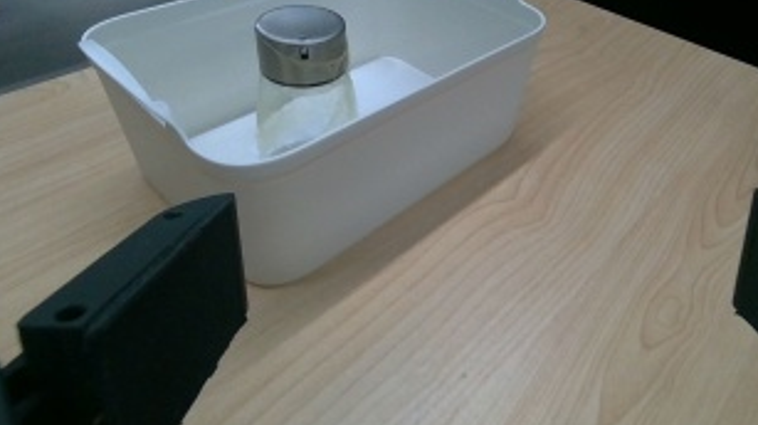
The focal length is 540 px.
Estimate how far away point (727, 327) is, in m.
0.302
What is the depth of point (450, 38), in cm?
44.1
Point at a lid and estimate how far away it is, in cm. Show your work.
Pixel: (299, 30)
Edges: (258, 45), (346, 45)
Size in pixels = 346 - 258 = 88 px
Real size ≈ 4.8 cm
Depth = focal length · real size / size in pixels = 540 · 4.8 / 88 = 29.5 cm
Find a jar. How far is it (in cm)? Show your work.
Pixel: (307, 95)
Edges: (261, 81), (350, 79)
Size in pixels = √((350 - 261)² + (81 - 79)²) = 89 px
Real size ≈ 5.1 cm
Depth = focal length · real size / size in pixels = 540 · 5.1 / 89 = 30.9 cm
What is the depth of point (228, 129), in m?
0.400
